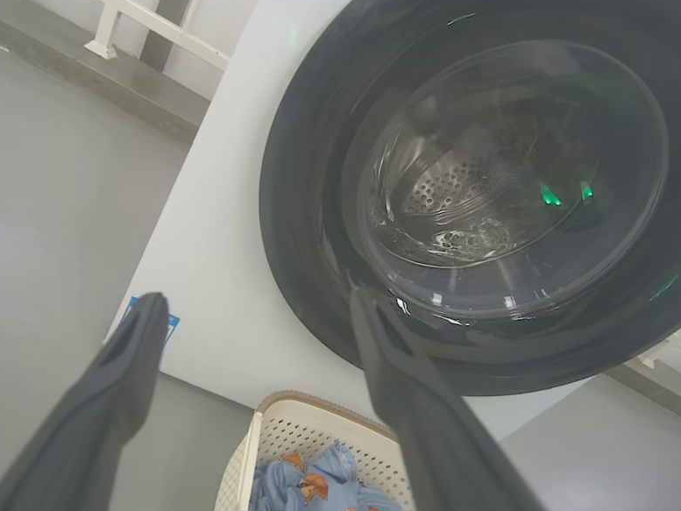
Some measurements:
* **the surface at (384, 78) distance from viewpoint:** 38.9 centimeters
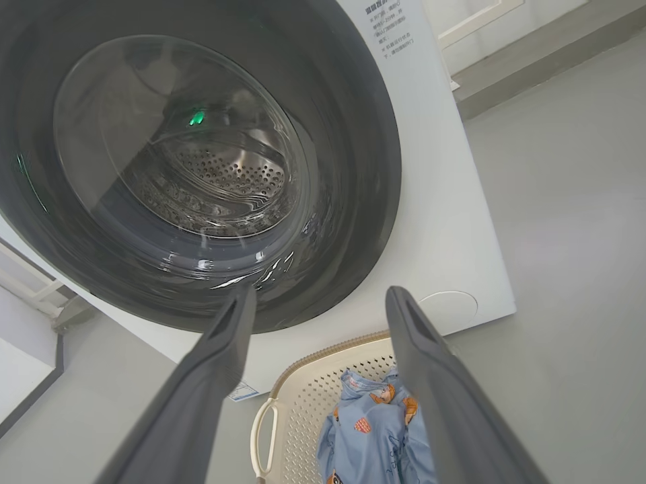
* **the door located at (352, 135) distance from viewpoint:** 32.9 centimeters
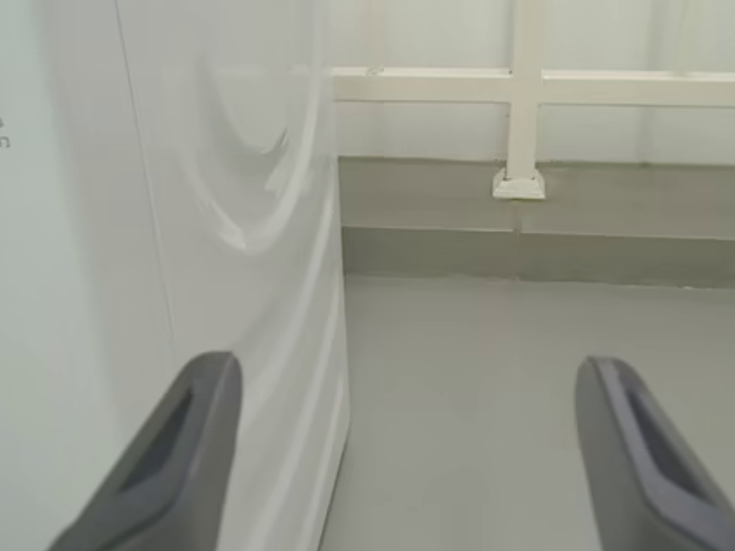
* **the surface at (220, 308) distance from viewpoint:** 43.0 centimeters
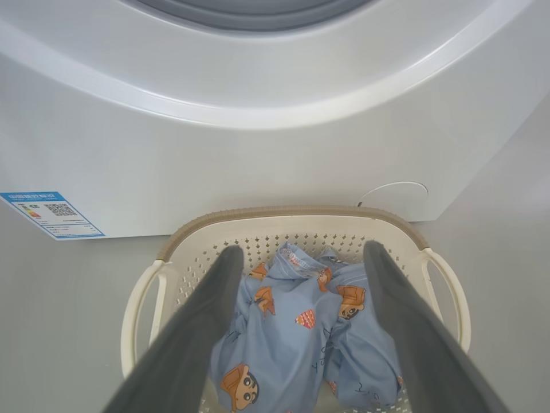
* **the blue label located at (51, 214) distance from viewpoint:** 38.0 centimeters
